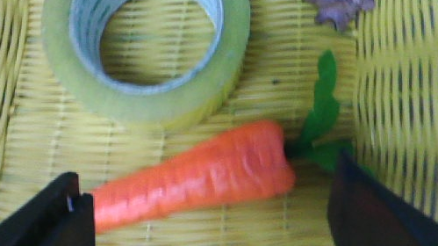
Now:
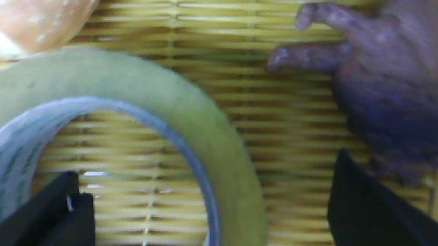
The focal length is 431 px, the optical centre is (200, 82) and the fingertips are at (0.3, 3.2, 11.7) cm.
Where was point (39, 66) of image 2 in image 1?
out of view
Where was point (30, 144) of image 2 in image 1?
[105, 0]
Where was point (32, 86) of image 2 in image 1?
out of view
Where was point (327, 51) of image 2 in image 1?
out of view
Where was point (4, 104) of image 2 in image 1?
out of view
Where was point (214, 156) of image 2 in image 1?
out of view
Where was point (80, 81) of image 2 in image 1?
out of view
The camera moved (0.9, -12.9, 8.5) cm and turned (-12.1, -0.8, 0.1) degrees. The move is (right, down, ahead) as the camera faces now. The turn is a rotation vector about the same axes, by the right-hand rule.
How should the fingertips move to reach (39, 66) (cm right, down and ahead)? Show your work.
In image 1: out of view, so can't triangulate
Depth ~ 13.5 cm
Right of the camera = (x - centre x) * depth / focal length = (39 - 200) * 13.5 / 431 = -5.0 cm
Down from the camera = (y - centre y) * depth / focal length = (66 - 82) * 13.5 / 431 = -0.5 cm
From the fingertips = (right, down, depth) - fingertips = (-5.0, -0.5, 13.5) - (0.3, 3.2, 11.7) = (-5.3, -3.7, 1.8) cm
Between the fingers? no
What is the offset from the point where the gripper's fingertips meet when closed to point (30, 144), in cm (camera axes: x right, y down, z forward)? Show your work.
In image 1: (105, 0)
Lens distortion: small
Without the rotation = (105, 0) rotated by (12.1, 0.8, -0.1) degrees = (105, -99)
Disparity in y = -99 - 144 = -243 px
Pixels from centre = -99 - 82 = -181 px
Depth = (focal length * move down - pixels from centre * move ahead) / disparity = (431 * (-12.9) - (-181) * 8.5) / (-243) = (-5559.9 - (-1538.5)) / (-243) = -4021.4 / (-243) = 16.5 cm
Right of the camera = (x - centre x) * depth / focal length = (30 - 200) * 16.5 / 431 = -6.5 cm
Down from the camera = (y - centre y) * depth / focal length = (144 - 82) * 16.5 / 431 = 2.4 cm
From the fingertips = (right, down, depth) - fingertips = (-6.5, 2.4, 16.5) - (0.3, 3.2, 11.7) = (-6.8, -0.8, 4.8) cm
Between the fingers? no
